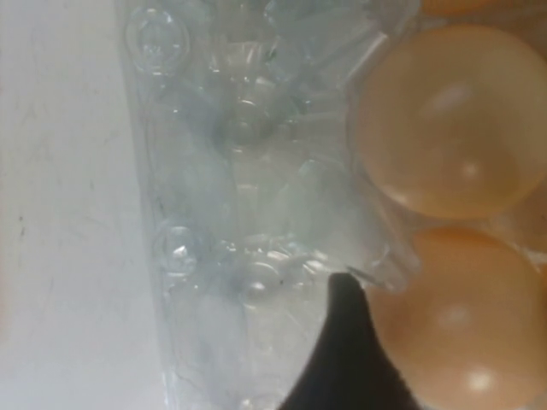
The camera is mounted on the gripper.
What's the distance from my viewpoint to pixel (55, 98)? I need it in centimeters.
About 15.5 cm
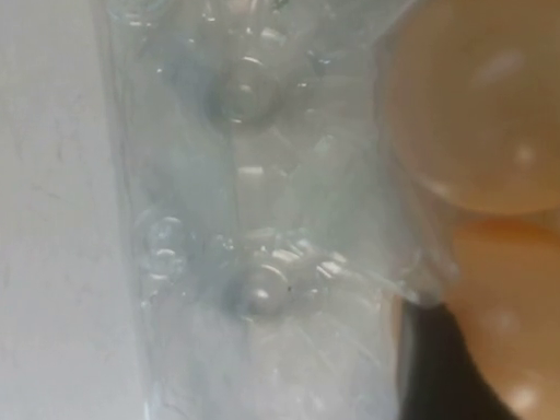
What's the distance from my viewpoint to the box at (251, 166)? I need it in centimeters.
About 15.9 cm
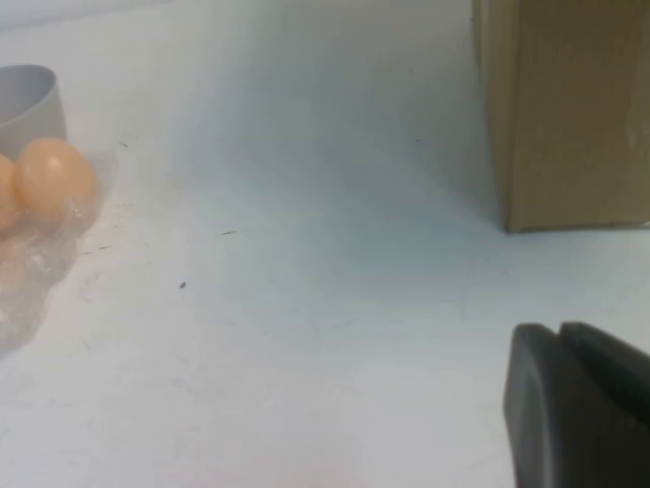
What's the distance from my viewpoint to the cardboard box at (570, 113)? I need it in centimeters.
About 27.3 cm
